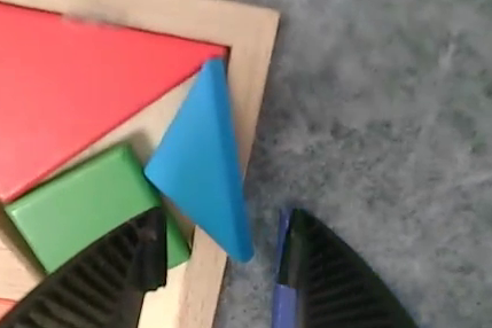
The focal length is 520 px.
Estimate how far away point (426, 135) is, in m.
0.138
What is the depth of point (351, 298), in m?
0.095
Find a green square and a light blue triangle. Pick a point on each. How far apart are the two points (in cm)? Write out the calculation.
Green square: pixel (79, 200), depth ~ 13.2 cm
Light blue triangle: pixel (203, 161), depth ~ 11.9 cm
Difference across the image ~ 3.3 cm
Depth difference = 13.2 - 11.9 = 1.3 cm
Straight-line distance = sqrt(difference across the image**2 + depth difference**2) = sqrt(3.3**2 + 1.3**2) = 3.5 cm
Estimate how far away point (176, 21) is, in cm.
12.1
